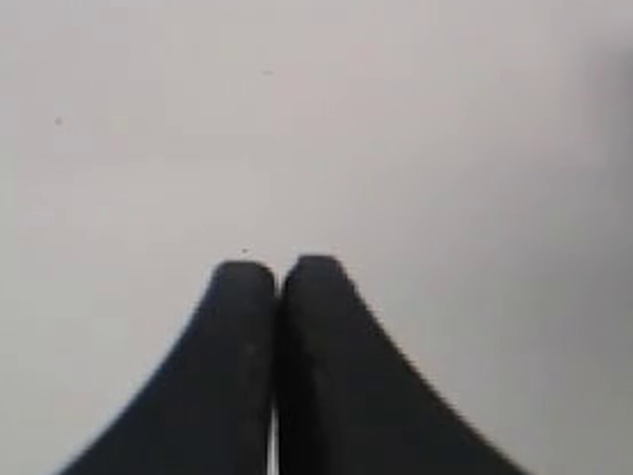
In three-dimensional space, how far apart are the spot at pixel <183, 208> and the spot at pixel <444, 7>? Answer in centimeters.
18.7 centimeters
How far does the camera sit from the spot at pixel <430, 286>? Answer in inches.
15.2 inches
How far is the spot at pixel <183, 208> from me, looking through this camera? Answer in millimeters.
413 millimeters
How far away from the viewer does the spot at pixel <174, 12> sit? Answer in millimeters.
520 millimeters
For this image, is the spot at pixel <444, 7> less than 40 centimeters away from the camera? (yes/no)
No
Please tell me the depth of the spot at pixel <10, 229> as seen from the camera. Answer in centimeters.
40.2 centimeters
